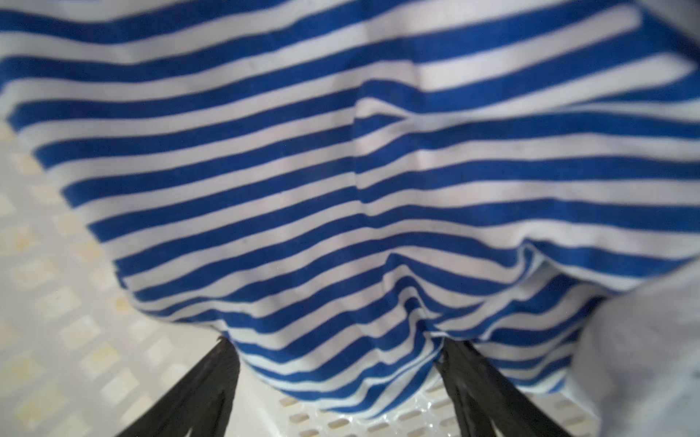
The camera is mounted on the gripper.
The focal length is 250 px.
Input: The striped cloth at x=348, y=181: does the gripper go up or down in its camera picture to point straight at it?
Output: Up
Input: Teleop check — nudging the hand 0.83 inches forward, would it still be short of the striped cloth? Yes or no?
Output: No
